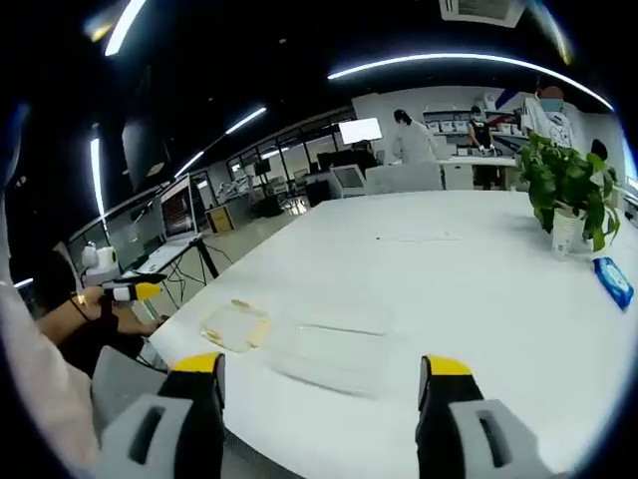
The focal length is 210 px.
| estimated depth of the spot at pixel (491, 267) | 0.34m |
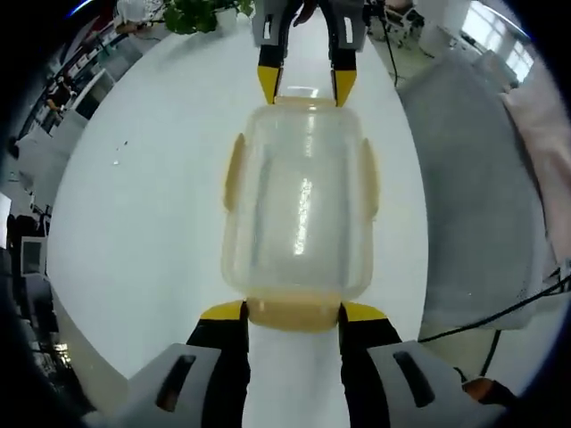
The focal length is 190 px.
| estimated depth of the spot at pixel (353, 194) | 0.18m |
